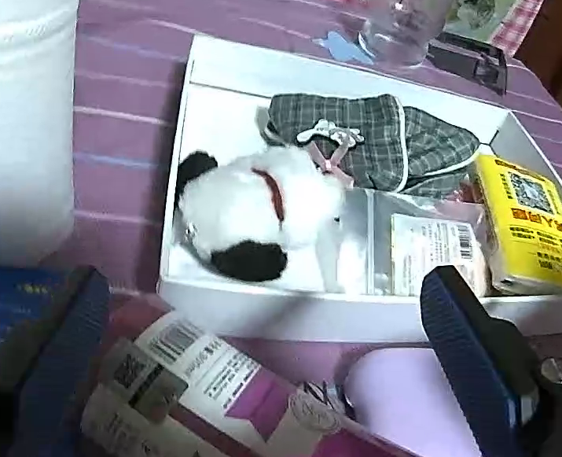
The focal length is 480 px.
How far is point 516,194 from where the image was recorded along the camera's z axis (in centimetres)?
27.2

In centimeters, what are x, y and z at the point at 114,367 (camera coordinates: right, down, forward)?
(-4.8, 4.3, 13.4)

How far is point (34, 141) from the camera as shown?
16.0cm

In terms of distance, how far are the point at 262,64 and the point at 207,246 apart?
0.543 ft

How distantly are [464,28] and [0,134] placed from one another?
0.604 metres

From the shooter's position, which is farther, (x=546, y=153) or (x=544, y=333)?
(x=546, y=153)

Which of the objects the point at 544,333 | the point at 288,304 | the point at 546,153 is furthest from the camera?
the point at 546,153

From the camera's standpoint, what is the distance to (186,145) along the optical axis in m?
0.285

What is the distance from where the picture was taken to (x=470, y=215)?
25.7cm

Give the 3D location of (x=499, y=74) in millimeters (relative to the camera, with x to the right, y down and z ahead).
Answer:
(242, -160, 471)

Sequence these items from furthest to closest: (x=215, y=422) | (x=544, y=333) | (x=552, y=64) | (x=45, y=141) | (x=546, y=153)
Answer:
1. (x=552, y=64)
2. (x=546, y=153)
3. (x=544, y=333)
4. (x=45, y=141)
5. (x=215, y=422)

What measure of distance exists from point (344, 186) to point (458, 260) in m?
0.073

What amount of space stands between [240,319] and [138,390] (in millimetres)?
72

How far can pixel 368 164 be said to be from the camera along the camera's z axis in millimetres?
246

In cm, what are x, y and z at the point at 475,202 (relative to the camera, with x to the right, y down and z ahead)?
(12.0, -1.3, 28.0)

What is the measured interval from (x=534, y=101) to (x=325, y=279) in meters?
0.429

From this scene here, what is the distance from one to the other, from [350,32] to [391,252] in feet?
1.077

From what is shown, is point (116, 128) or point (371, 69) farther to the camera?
point (371, 69)

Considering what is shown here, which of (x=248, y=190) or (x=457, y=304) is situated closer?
(x=457, y=304)

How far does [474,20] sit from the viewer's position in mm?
563

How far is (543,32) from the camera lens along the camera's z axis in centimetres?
58.6

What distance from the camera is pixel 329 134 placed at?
266 mm

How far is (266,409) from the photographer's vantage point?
0.135 m
